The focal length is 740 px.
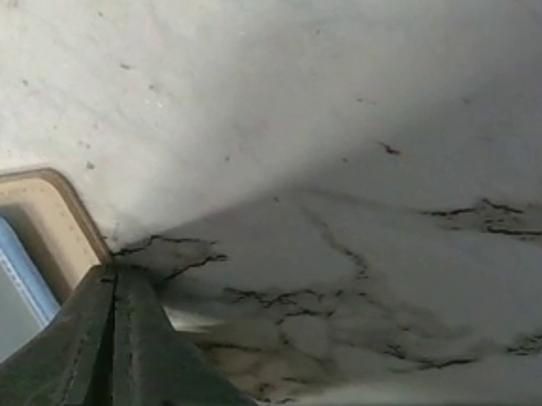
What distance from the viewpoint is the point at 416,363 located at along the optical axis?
123mm

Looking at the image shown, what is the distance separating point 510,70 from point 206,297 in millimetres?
74

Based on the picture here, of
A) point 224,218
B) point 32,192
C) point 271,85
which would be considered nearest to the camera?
point 271,85

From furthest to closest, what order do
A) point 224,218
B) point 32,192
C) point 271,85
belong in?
point 32,192, point 224,218, point 271,85

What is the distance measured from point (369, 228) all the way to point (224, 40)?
0.112 feet

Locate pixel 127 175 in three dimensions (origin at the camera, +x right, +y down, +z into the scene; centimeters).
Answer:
(-2.6, -0.5, 13.0)

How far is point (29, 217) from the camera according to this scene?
15.1 centimetres

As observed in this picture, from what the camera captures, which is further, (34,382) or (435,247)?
(435,247)

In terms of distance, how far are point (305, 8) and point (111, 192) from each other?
0.189 ft

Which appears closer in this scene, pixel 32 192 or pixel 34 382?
pixel 34 382

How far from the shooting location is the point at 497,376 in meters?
0.12

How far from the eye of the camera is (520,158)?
0.09 m

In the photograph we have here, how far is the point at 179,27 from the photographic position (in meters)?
0.10

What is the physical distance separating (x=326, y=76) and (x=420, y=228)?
0.083ft

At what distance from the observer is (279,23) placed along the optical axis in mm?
96

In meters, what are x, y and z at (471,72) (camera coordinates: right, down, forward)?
(0.023, -0.015, 0.089)

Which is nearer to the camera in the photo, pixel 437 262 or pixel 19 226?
pixel 437 262

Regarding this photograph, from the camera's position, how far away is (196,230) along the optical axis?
12.9 centimetres

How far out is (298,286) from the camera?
0.412 feet

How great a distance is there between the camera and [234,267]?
0.13 m

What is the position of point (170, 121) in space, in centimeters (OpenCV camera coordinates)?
(-1.6, -1.3, 11.6)

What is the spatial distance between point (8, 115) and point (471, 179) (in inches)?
3.36

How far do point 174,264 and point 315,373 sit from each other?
3.2 cm
